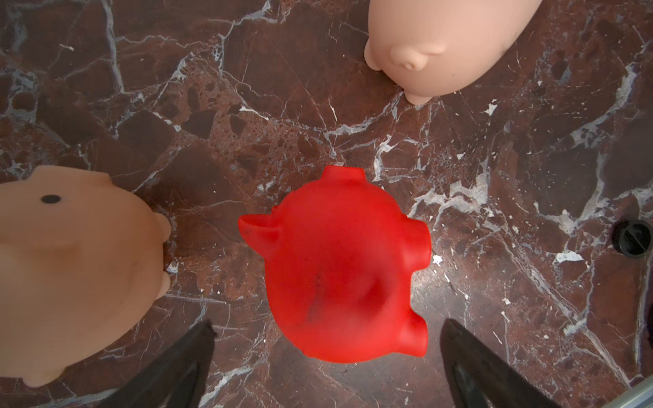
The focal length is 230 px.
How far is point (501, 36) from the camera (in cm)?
13.1
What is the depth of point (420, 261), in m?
0.123
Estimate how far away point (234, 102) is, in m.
0.207
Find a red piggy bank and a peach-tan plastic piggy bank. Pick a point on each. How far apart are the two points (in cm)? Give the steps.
Red piggy bank: at (338, 244), depth: about 11.7 cm
Peach-tan plastic piggy bank: at (85, 278), depth: about 12.9 cm
Difference in the image plane: about 14.4 cm
Depth difference = 12.9 - 11.7 = 1.2 cm
Straight-line distance = sqrt(difference in the image plane^2 + depth difference^2) = sqrt(14.4^2 + 1.2^2) = 14.4 cm
